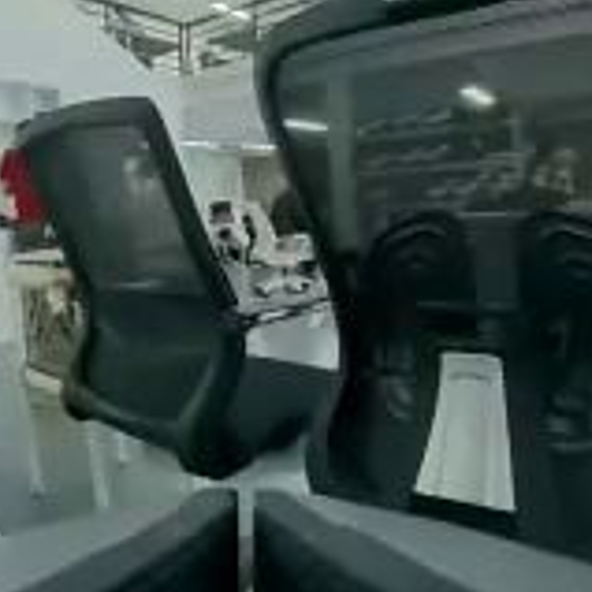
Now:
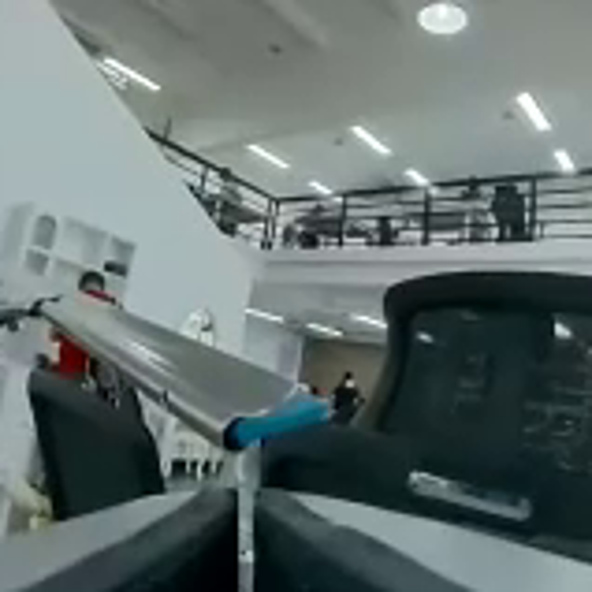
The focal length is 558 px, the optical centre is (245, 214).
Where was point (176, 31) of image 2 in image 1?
out of view
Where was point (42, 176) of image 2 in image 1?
out of view
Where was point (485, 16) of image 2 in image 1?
out of view
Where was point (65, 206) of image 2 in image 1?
out of view
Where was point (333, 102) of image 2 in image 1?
out of view
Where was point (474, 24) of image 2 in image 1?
out of view
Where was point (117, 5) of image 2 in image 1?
out of view
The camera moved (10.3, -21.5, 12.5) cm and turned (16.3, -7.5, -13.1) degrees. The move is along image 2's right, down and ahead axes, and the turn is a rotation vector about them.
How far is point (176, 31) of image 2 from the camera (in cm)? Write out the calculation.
In image 1: out of view, so can't triangulate
Estimated depth ≈ 676.4 cm
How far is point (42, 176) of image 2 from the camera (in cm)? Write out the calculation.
In image 1: out of view, so can't triangulate
Estimated depth ≈ 393.7 cm
